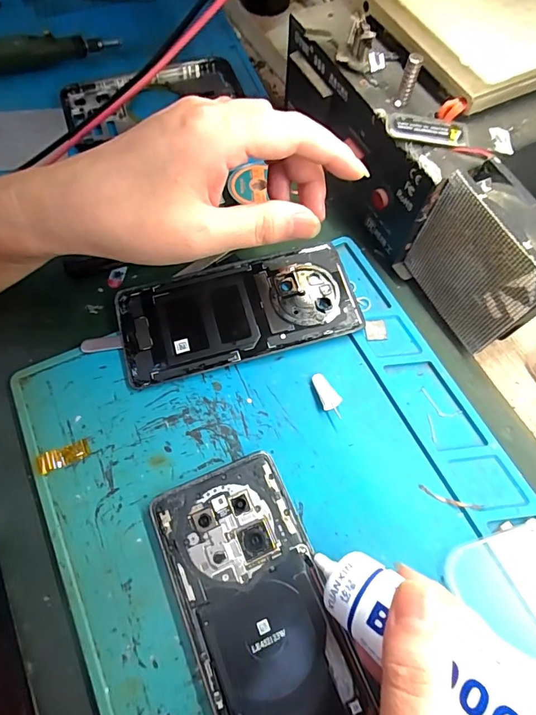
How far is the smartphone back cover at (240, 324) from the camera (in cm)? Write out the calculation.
Edge pixels: (122, 342), (349, 282)
Real span ≈ 15.6 cm
Apparent span = √((349 − 122)² + (342 − 282)²) = 235 px
Focal length ≈ 420 px
Depth = focal length × real span ÷ apparent span = 420 × 15.6 ÷ 235 = 27.9 cm
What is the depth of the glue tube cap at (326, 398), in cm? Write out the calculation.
Edge pixels: (319, 373), (338, 418)
Real span ≈ 3.0 cm
Apparent span = √((338 − 319)² + (418 − 373)²) = 49 px
Depth = focal length × real span ÷ apparent span = 420 × 3.0 ÷ 49 = 25.7 cm
